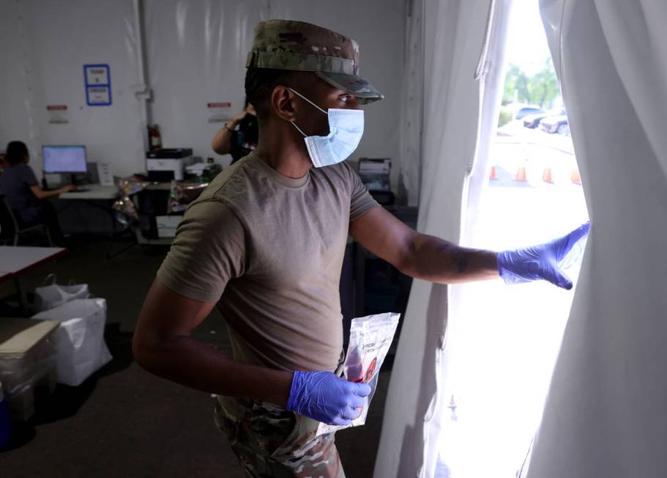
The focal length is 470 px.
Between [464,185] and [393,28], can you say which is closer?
[464,185]

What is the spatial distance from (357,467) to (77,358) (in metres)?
1.60

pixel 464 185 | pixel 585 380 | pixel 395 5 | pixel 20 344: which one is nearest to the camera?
pixel 585 380

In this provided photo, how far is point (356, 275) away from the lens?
2.77 m

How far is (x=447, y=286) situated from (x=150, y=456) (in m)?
1.57

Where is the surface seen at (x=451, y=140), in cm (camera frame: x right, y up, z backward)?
(33, 28, -133)

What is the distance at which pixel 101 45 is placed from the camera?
4.89 meters

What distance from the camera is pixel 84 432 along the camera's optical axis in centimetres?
220

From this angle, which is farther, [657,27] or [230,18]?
[230,18]

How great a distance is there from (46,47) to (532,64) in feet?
17.5

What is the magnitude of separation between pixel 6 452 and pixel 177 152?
3.13m

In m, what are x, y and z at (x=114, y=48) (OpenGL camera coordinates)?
(-2.27, 1.97, -4.89)

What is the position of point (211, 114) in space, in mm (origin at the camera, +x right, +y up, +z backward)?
(-1285, 1304, -4945)

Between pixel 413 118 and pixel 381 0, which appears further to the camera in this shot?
pixel 381 0

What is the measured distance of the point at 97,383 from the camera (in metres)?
2.58

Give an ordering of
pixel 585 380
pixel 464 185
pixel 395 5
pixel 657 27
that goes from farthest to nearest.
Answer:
pixel 395 5, pixel 464 185, pixel 585 380, pixel 657 27

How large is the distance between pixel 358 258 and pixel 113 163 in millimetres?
3664

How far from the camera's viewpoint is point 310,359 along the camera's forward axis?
1.13m

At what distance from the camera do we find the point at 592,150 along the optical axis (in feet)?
2.29

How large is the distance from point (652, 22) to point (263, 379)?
845 millimetres

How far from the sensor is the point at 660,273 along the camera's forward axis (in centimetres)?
56

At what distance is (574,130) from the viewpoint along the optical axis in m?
0.74

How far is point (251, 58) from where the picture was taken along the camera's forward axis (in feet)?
3.52
